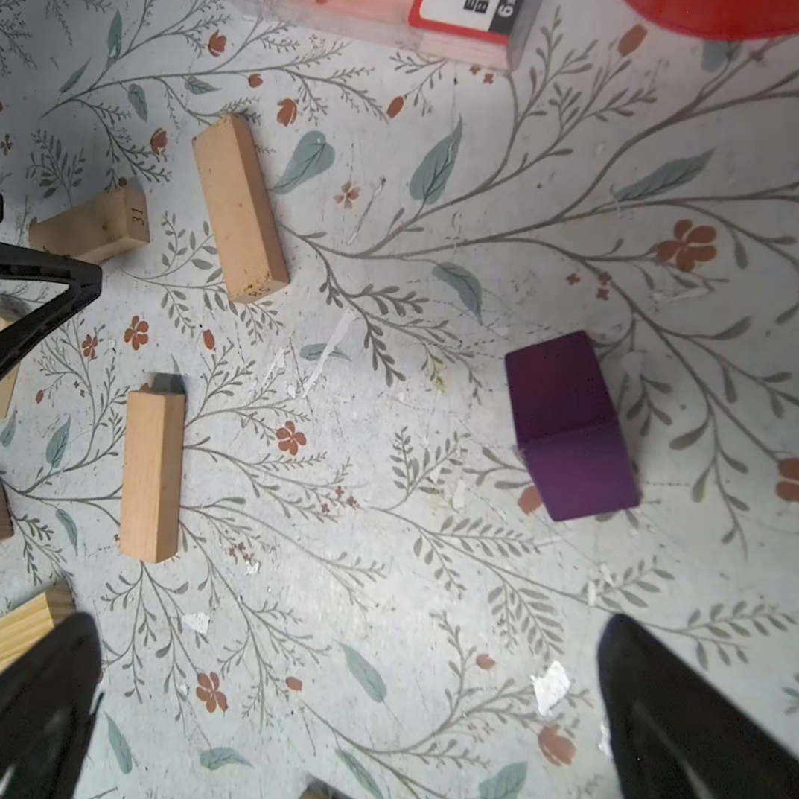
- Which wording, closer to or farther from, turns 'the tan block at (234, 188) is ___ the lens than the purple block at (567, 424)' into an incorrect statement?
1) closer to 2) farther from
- 1
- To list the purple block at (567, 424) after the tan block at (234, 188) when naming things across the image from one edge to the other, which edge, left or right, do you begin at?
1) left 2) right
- 1
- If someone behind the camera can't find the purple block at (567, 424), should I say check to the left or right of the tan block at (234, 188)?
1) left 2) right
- 2
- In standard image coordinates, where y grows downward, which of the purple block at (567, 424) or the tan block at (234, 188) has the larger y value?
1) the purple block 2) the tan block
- 1
